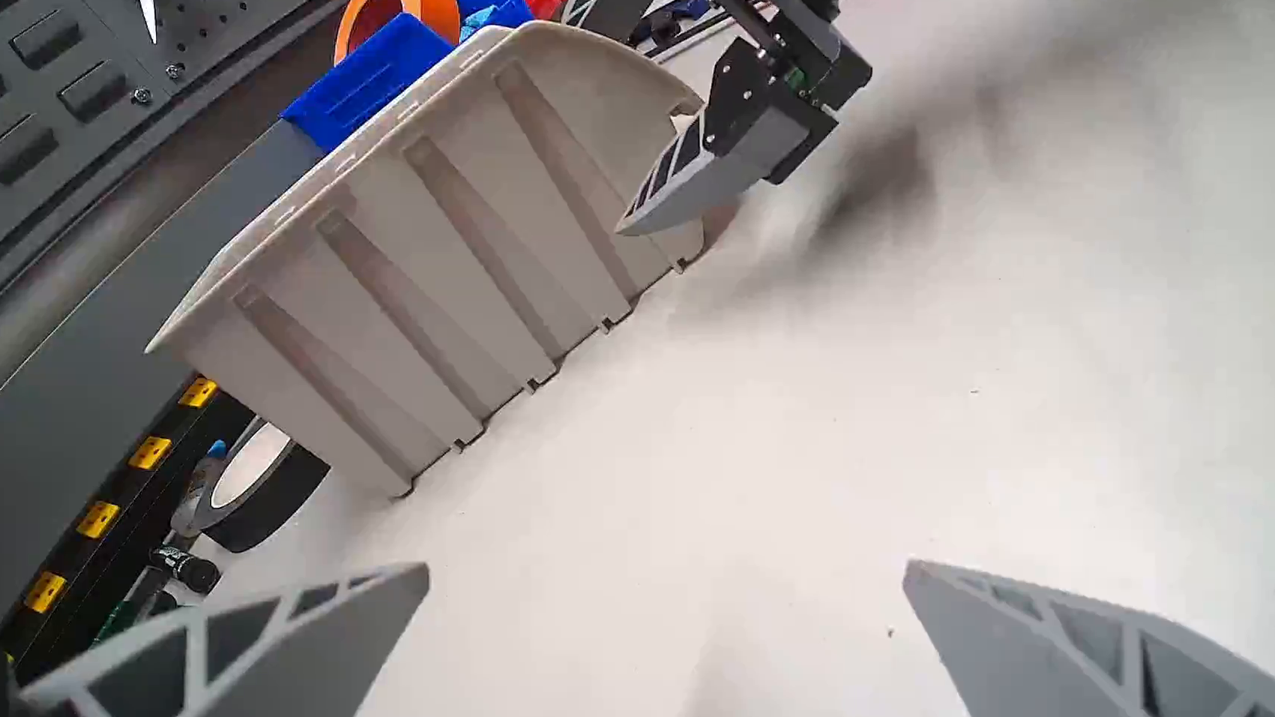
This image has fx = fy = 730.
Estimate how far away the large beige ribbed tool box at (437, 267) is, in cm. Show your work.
Real size ≈ 22.4 cm
Edge pixels: (261, 415), (668, 74)
Size in the image = √((668 - 261)² + (415 - 74)²) = 531 px
Depth = focal length × real size / size in the image = 730 × 22.4 / 531 = 30.8 cm
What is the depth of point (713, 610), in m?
0.192
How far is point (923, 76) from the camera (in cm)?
33.6
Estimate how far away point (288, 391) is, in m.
0.300
